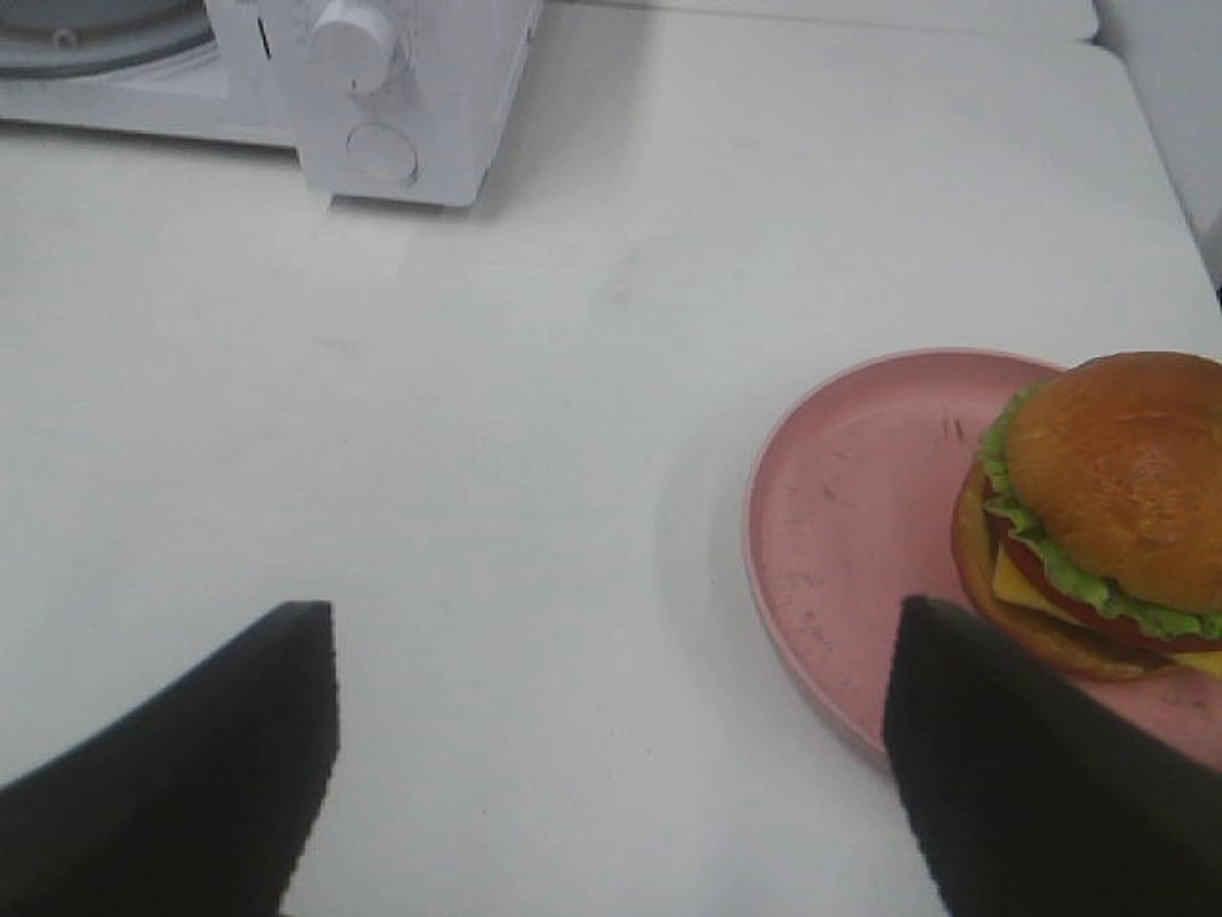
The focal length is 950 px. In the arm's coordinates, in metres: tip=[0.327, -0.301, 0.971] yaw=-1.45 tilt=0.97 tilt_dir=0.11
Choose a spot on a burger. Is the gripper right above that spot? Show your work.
Burger: pixel (1098, 512)
Spot straight below the gripper: below the image
Offset right in the image ≈ 0.161 m
Offset up in the image ≈ 0.104 m
Image right, in the arm's axes = (cos(yaw), sin(yaw)) = (cos(-1.45), sin(-1.45)) = (0.121, -0.993)
Image up, in the arm's axes = (-sin(yaw), cos(yaw)) = (0.993, 0.121)
Move = offset right * image right + offset up * image up = 0.161 * (0.121, -0.993) + 0.104 * (0.993, 0.121) = (0.123, -0.147) m
New position = tip + move = (0.327, -0.301) + (0.123, -0.147) = (0.450, -0.448) m
Length of the move = sqrt(0.123^2 + (-0.147)^2) = 0.192 m
Lined up (within 0.02 m)? 0.192 >= 0.02, so no
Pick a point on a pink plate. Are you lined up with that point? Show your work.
Pink plate: pixel (860, 516)
Spot straight below the gripper: below the image
Offset right in the image ≈ 0.119 m
Offset up in the image ≈ 0.156 m
Image right, in the arm's axes = (cos(yaw), sin(yaw)) = (cos(-1.45), sin(-1.45)) = (0.121, -0.993)
Image up, in the arm's axes = (-sin(yaw), cos(yaw)) = (0.993, 0.121)
Move = offset right * image right + offset up * image up = 0.119 * (0.121, -0.993) + 0.156 * (0.993, 0.121) = (0.169, -0.099) m
New position = tip + move = (0.327, -0.301) + (0.169, -0.099) = (0.496, -0.400) m
Length of the move = sqrt(0.169^2 + (-0.099)^2) = 0.196 m
Lined up (within 0.02 m)? 0.196 >= 0.02, so no
